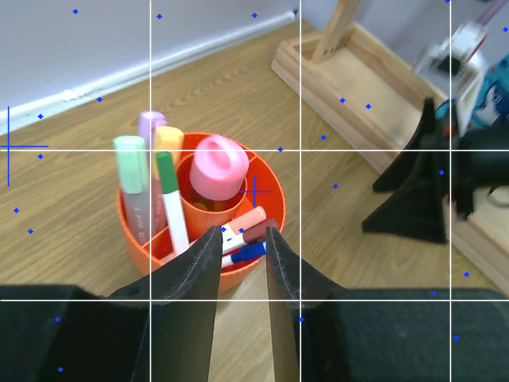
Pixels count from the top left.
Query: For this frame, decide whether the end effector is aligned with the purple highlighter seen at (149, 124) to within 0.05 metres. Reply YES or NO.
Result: NO
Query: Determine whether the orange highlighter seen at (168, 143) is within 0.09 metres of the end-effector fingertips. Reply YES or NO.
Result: NO
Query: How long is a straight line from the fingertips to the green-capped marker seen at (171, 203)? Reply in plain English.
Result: The green-capped marker seen at (171, 203) is 0.109 metres away.
